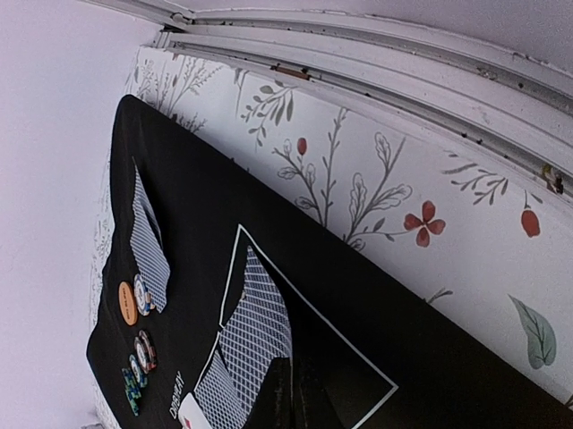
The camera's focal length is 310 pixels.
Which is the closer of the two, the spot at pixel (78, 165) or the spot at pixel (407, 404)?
spot at pixel (407, 404)

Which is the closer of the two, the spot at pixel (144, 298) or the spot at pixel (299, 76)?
spot at pixel (299, 76)

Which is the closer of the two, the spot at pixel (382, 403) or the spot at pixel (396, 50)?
spot at pixel (382, 403)

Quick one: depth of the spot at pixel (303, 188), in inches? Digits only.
5.2

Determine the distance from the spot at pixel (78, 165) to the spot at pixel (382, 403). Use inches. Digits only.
18.4

